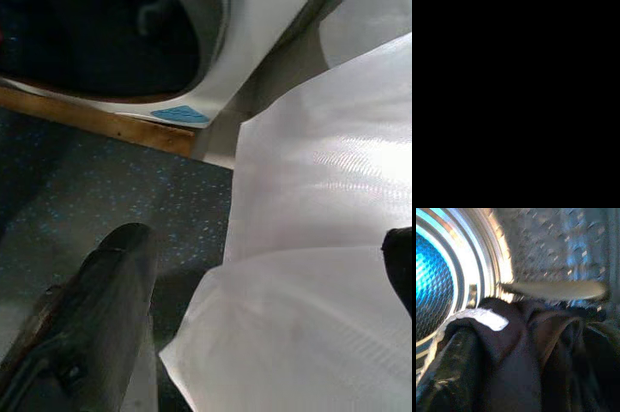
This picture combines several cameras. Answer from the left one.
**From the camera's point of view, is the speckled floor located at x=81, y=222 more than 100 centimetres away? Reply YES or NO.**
NO

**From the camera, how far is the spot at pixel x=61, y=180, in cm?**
59.4 centimetres

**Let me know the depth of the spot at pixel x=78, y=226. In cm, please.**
60.3 centimetres

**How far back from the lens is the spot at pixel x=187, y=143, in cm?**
67.2 centimetres

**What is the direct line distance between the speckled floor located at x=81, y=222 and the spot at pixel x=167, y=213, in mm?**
147 millimetres

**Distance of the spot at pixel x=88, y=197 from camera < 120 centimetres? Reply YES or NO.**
YES

